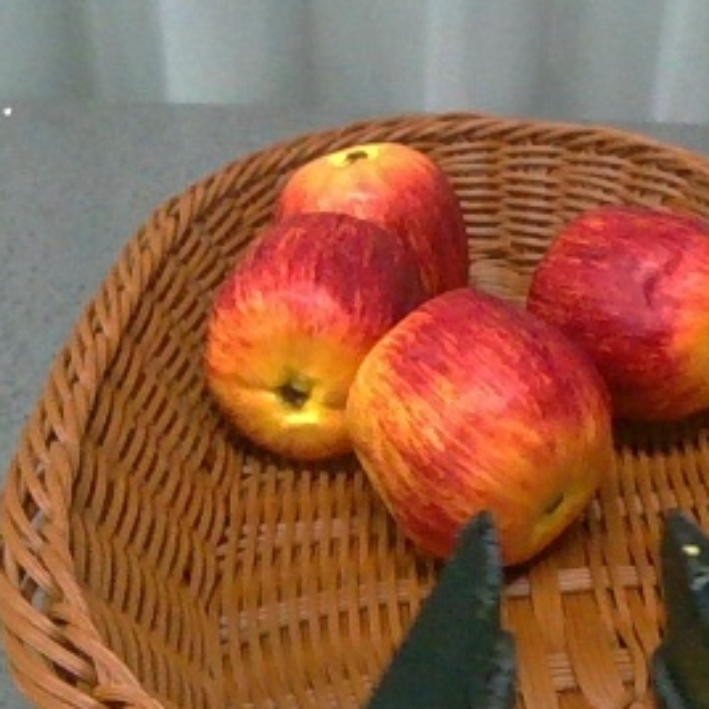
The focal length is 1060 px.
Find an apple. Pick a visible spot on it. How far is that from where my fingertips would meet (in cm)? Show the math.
Where the fingertips would meet: at (557, 530), depth: about 10.2 cm
Apple: at (480, 411), depth: about 25.9 cm
Forward = object depth - fingertip depth = 25.9 - 10.2 = 15.7 cm
Right of the fingertips: about -0.5 cm
Down from the fingertips: about 0.4 cm
Straight-line distance = sqrt(forward^2 + right^2 + down^2) = sqrt(15.7^2 + (-0.5)^2 + 0.4^2) = 15.7 cm
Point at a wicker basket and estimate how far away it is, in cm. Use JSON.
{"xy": [210, 596], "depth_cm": 28.2}
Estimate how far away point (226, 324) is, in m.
0.303
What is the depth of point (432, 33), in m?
0.632
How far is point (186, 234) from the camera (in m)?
0.366
